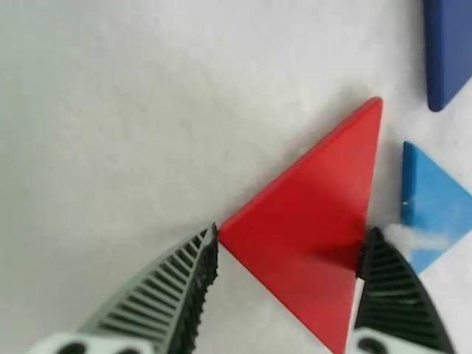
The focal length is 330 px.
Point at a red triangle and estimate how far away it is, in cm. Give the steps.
Pixel: (310, 236)
Endpoints: (244, 206), (365, 227)
Size in the image = sqrt((365 - 244)^2 + (227 - 206)^2) = 123 px
Physical size ≈ 4.1 cm
Depth = focal length * physical size / size in the image = 330 * 4.1 / 123 = 11.0 cm
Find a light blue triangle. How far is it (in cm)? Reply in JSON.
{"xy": [428, 200], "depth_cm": 10.7}
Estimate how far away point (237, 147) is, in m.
0.112
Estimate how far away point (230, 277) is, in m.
0.126
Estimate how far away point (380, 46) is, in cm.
10.1
